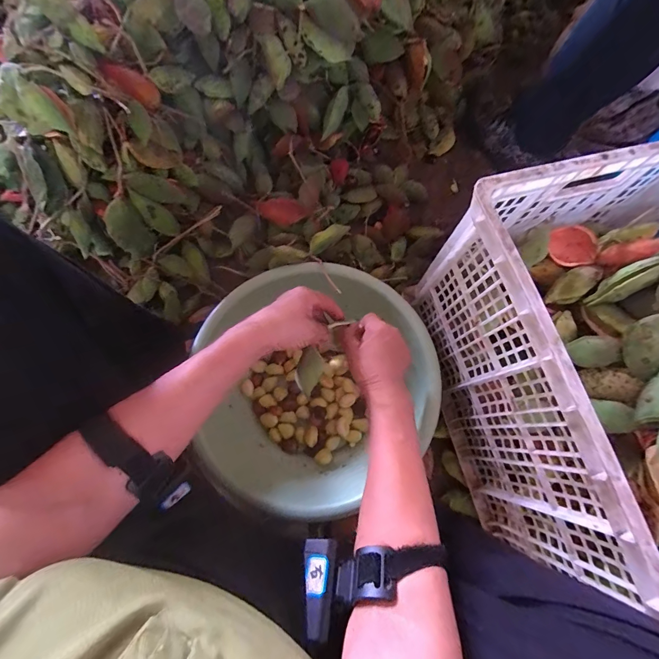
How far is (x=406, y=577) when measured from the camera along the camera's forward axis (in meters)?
0.259

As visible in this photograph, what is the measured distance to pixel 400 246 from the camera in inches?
26.02

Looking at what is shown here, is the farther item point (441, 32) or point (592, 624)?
point (441, 32)

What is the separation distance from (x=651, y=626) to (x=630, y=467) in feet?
0.840

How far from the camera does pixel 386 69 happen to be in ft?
2.019

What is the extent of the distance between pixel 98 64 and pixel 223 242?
306 millimetres

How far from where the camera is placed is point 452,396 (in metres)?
0.558

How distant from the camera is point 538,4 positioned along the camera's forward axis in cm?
84.3

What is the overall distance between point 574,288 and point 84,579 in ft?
1.868

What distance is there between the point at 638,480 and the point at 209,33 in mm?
818

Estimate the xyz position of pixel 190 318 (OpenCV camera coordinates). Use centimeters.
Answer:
(-26.2, -2.1, 65.3)

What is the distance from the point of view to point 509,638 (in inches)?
9.79

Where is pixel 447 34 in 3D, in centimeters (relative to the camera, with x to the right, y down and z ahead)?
(20.6, -51.5, 60.5)

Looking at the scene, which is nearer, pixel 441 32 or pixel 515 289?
pixel 515 289

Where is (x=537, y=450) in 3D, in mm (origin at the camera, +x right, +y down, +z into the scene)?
(233, 136, 389)

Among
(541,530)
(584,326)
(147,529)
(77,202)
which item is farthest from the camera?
(77,202)

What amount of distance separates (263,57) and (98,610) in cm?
68.5

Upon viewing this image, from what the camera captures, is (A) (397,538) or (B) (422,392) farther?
(B) (422,392)

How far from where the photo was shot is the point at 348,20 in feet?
1.623

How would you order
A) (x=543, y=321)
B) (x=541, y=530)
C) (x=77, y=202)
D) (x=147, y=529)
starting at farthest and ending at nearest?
1. (x=77, y=202)
2. (x=541, y=530)
3. (x=543, y=321)
4. (x=147, y=529)

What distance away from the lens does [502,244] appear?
1.143 ft

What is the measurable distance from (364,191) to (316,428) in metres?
0.473

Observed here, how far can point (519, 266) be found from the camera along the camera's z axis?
13.38 inches
